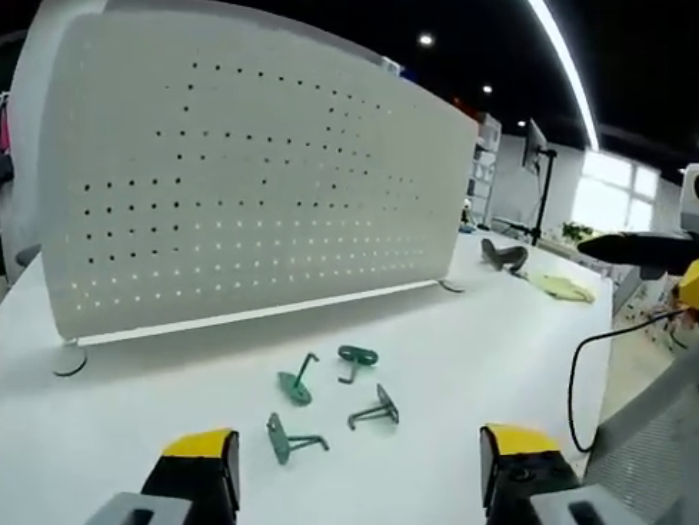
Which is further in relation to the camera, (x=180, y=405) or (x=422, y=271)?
(x=422, y=271)

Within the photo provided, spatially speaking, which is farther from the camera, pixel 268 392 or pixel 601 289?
pixel 601 289

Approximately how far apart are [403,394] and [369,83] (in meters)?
0.403

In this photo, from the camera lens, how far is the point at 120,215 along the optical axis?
0.246 meters

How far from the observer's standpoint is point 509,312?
1.816 ft

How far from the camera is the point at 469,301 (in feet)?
1.898

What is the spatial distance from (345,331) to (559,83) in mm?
4533

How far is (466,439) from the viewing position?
0.751ft

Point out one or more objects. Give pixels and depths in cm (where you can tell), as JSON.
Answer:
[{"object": "pegboard", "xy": [248, 168], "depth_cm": 32.3}, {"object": "table", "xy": [105, 414]}]

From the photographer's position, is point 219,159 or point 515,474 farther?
point 219,159

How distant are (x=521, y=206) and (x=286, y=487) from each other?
18.771ft

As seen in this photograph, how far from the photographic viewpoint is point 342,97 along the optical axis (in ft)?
1.193

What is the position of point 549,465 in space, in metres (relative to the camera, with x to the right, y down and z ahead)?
(0.061, 0.060, 0.061)

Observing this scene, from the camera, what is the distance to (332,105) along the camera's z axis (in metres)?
0.359

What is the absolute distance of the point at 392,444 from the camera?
0.723 feet

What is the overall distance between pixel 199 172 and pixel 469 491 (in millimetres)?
395

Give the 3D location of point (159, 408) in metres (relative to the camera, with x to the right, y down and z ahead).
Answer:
(-0.170, 0.124, 0.205)

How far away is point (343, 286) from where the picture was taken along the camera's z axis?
48.1 cm
